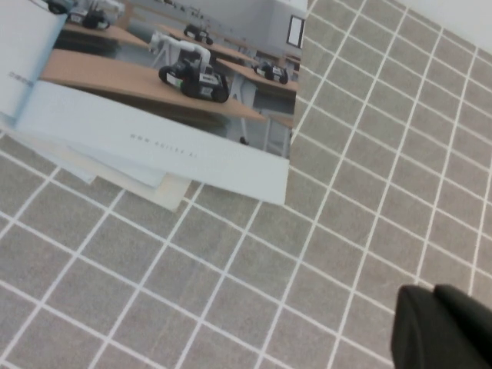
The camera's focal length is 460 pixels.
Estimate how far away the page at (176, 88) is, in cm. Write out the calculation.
True span ≈ 21.8 cm
Edges: (42, 73), (294, 102)
Apparent span = √((294 − 42)² + (102 − 73)²) = 254 px
Distance from the camera = focal length × true span / apparent span = 460 × 21.8 / 254 = 39.5 cm
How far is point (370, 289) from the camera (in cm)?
37.8
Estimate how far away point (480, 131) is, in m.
0.497
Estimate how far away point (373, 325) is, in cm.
36.6
